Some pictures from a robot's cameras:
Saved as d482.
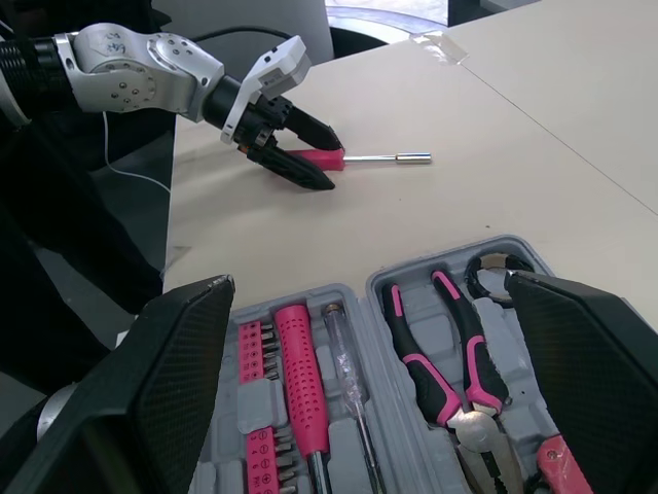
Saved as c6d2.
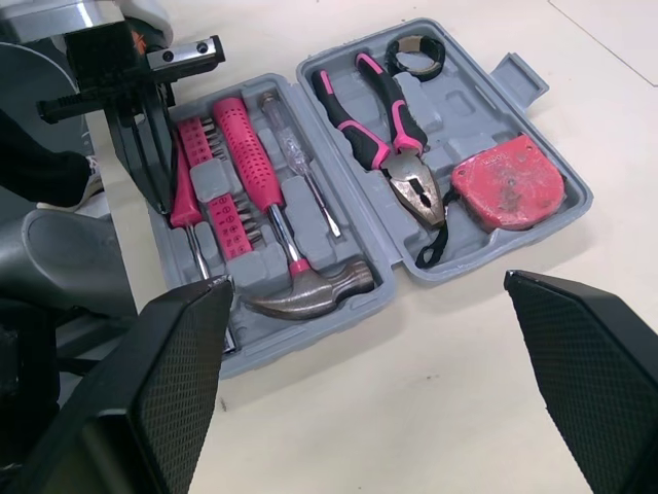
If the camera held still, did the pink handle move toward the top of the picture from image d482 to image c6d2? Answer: Yes
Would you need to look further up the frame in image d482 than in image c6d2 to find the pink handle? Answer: No
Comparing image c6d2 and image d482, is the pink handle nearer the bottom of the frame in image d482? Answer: Yes
